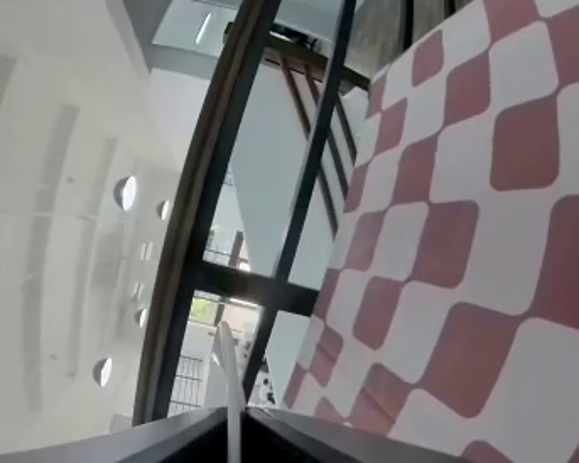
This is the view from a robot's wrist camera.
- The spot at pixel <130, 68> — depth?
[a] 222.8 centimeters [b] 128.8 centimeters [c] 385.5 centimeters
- a
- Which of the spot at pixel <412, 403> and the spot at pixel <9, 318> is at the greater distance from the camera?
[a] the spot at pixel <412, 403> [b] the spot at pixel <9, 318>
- b
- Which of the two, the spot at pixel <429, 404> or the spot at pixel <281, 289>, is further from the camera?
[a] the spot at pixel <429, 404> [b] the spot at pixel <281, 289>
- b
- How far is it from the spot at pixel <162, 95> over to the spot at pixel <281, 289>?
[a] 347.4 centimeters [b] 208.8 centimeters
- a
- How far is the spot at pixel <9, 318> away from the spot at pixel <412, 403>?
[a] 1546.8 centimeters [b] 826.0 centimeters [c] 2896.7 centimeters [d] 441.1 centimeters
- d
